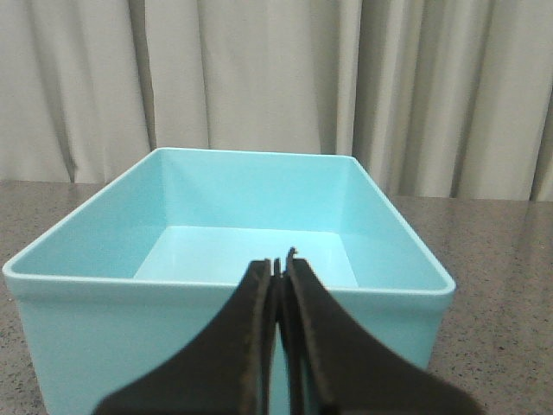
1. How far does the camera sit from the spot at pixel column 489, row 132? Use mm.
~706 millimeters
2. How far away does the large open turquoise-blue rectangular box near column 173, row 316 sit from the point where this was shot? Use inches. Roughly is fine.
~9 inches
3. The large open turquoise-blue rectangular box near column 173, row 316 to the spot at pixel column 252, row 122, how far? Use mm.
~503 millimeters
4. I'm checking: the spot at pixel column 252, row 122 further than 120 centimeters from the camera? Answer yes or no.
No
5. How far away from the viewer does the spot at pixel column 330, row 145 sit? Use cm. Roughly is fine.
~72 centimeters
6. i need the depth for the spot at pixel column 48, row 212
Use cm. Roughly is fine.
~57 centimeters
